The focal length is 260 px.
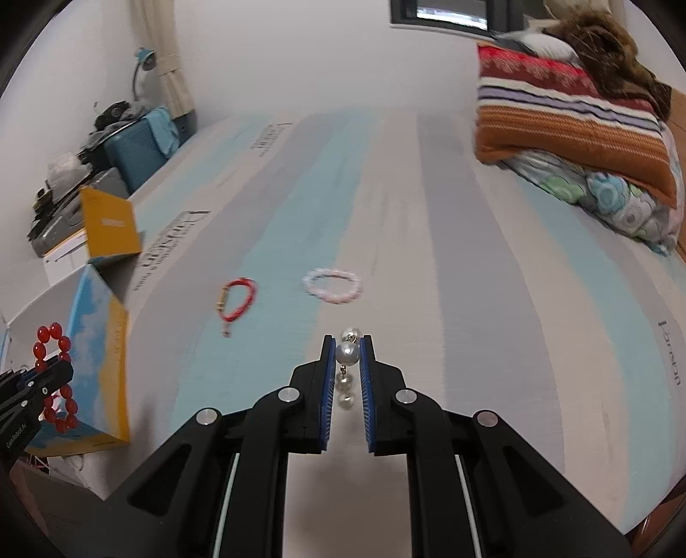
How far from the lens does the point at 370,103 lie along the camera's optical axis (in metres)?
0.918

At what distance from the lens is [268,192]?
0.571 m

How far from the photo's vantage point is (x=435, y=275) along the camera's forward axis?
0.364 m

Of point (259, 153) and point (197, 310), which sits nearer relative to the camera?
point (197, 310)

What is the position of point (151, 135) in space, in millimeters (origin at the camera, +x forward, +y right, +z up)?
(780, -866, 628)

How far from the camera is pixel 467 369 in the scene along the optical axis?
10.29 inches

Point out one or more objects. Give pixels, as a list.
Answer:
- pearl bracelet [346, 356]

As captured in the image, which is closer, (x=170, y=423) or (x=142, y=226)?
(x=170, y=423)

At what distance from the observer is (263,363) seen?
27.9 centimetres

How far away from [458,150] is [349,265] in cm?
61.2

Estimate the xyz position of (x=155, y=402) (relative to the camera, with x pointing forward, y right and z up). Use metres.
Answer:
(0.236, -0.242, -0.152)

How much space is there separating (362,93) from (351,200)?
0.708m

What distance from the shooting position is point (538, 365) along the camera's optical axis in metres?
0.252

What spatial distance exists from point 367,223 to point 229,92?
1.063m

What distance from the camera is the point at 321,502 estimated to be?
0.579ft

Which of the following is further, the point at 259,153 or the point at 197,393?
the point at 259,153

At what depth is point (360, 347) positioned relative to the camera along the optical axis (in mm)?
115
